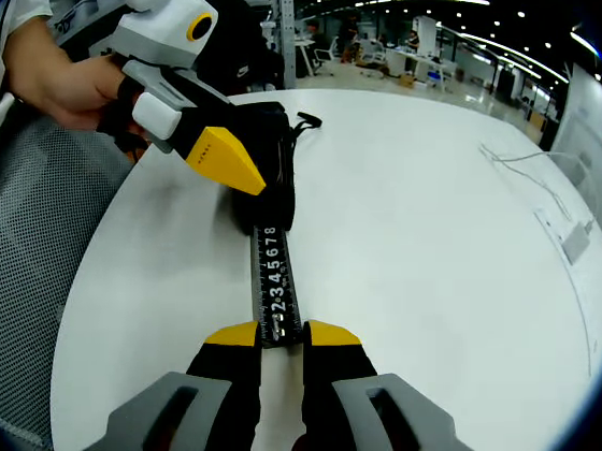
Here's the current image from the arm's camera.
1. How wide is the tape measure @ 274,301, so I know how far to open the claw? Measure in centimeters.
Around 2.5 centimeters, I'd say.
2. Let me know the depth of the tape measure @ 274,301. Measure in centimeters.
Depth: 11.9 centimeters.
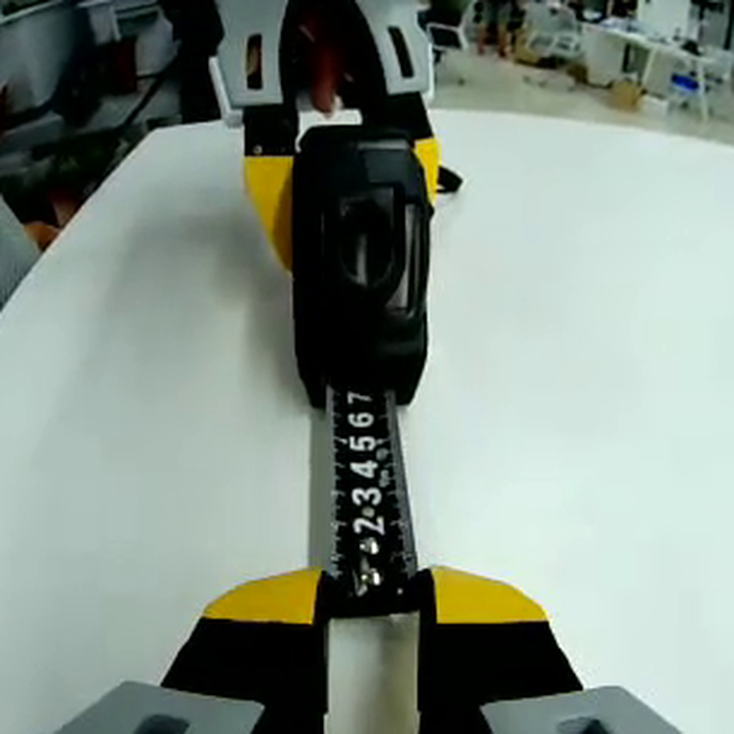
3. How wide is the numbered blade @ 372,512, so I know how far to open the claw? Measure in centimeters.
Around 2.0 centimeters, I'd say.
4. Let me know the depth of the numbered blade @ 372,512. Measure in centimeters.
Depth: 13.0 centimeters.
